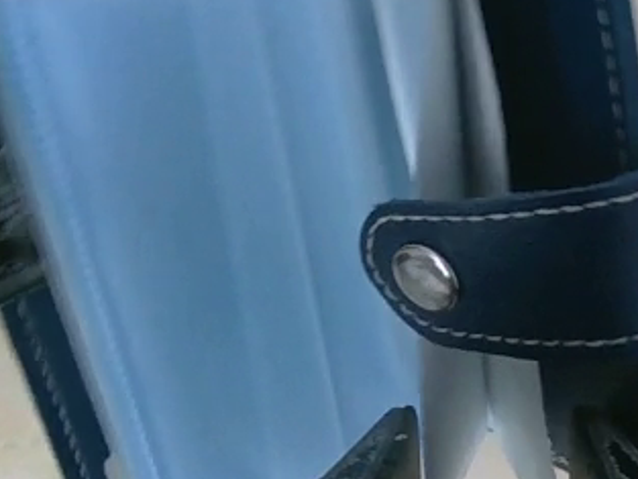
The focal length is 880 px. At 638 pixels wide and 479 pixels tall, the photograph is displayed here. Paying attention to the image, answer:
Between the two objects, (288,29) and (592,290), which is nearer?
(592,290)

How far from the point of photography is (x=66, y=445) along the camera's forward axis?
0.17 meters

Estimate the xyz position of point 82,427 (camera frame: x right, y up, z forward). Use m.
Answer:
(-0.040, -0.033, 0.166)

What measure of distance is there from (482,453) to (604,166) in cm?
10.0

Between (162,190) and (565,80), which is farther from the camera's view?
(162,190)

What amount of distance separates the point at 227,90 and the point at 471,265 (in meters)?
0.06

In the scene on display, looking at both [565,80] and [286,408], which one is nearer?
[565,80]

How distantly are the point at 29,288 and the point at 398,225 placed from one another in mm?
73

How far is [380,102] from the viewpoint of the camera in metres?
0.14

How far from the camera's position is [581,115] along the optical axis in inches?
4.43

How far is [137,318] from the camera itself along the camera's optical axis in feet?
0.51

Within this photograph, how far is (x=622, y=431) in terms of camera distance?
121 millimetres

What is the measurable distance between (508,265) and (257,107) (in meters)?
0.06

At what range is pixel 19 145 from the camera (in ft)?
0.48

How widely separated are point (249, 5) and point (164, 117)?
23mm

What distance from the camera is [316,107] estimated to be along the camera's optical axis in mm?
150

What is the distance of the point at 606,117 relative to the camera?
0.11 m

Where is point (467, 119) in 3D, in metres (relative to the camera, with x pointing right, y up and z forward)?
(0.022, 0.018, 0.130)

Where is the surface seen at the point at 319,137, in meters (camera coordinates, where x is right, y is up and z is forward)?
(0.001, 0.017, 0.150)

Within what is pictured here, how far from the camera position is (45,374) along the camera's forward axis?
0.540 ft

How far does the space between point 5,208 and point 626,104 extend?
9.8 cm
